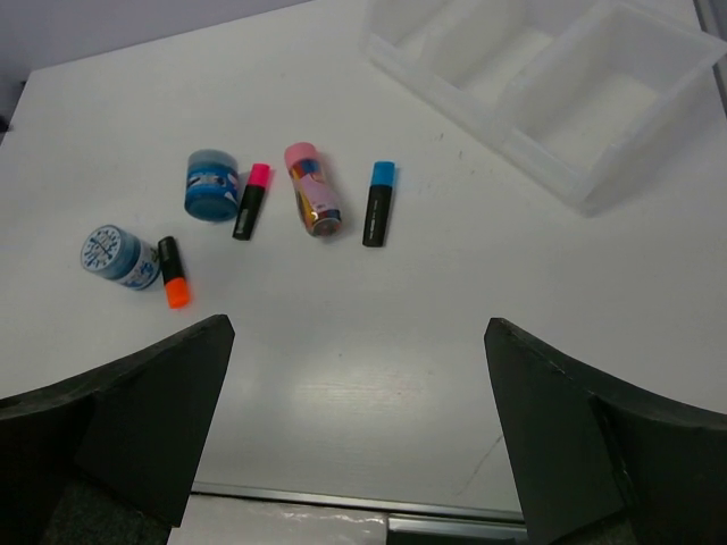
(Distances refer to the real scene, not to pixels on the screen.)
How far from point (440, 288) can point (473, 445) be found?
155mm

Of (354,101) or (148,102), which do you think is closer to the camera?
(354,101)

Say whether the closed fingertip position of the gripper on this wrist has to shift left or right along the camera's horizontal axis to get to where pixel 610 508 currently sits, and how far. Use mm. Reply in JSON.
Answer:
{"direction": "right", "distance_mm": 44}

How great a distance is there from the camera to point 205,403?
129mm

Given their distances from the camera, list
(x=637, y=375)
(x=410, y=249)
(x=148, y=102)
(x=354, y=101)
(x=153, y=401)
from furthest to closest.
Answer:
(x=148, y=102), (x=354, y=101), (x=410, y=249), (x=637, y=375), (x=153, y=401)

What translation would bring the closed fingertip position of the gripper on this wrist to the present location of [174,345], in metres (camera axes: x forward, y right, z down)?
(-0.038, -0.044, 0.000)

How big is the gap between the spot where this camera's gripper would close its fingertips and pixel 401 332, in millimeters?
320

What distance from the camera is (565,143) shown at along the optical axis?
48.4cm

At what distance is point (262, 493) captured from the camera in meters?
0.447

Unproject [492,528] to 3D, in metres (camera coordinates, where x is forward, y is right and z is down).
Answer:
(0.379, 0.102, 0.222)

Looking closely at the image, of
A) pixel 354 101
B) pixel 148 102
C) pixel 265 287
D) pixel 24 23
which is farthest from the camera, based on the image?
pixel 24 23

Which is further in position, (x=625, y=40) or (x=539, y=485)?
(x=625, y=40)

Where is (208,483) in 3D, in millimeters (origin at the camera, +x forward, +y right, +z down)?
(467, -175, 226)

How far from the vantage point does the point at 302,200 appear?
509 millimetres

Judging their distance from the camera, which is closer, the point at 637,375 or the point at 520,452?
the point at 520,452

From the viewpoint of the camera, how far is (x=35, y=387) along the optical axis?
22.85 inches

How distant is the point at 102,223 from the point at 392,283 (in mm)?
459

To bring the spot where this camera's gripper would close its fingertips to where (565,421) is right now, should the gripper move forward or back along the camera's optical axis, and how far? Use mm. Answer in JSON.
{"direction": "back", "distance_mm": 62}

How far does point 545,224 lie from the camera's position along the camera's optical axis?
0.459 metres

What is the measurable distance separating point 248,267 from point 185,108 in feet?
1.043

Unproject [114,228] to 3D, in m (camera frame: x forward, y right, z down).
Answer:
(0.543, -0.319, -0.050)

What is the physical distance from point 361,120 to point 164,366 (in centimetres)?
52.1

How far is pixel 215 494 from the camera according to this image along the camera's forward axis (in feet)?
1.518

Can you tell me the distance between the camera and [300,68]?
646mm

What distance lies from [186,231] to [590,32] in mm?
526

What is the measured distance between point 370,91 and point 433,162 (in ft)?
0.490

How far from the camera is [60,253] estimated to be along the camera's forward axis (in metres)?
0.655
